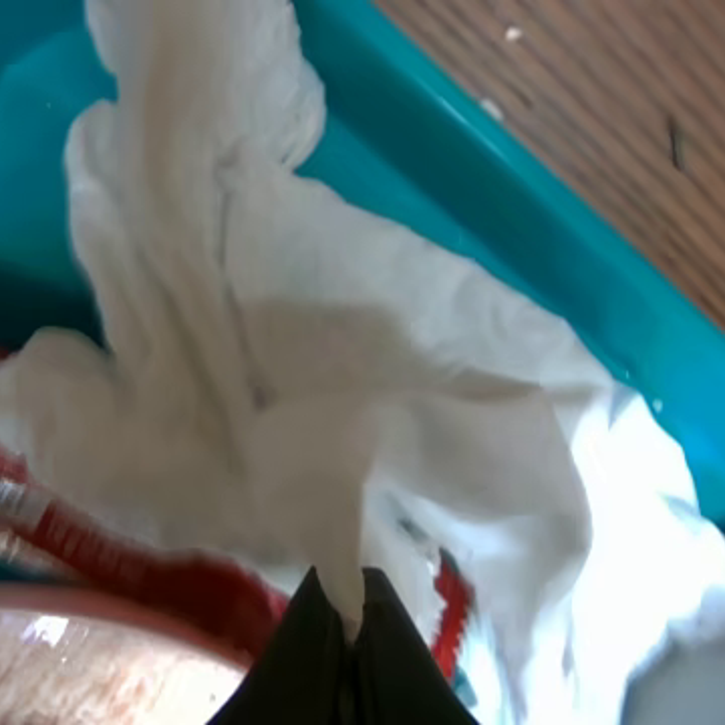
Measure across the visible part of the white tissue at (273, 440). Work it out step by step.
Physical size ≈ 7.9 cm
Opposite edges: (157, 544), (473, 263)
Apparent size = √((473 - 157)² + (544 - 263)²) = 423 px
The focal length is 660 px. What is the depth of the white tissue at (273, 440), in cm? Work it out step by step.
Depth = focal length · physical size / apparent size = 660 · 7.9 / 423 = 12.3 cm
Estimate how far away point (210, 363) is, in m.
0.12
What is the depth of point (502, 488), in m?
0.12
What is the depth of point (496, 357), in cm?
13.0
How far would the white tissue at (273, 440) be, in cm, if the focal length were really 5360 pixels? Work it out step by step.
Depth = focal length · physical size / apparent size = 5360 · 7.9 / 423 = 100.1 cm
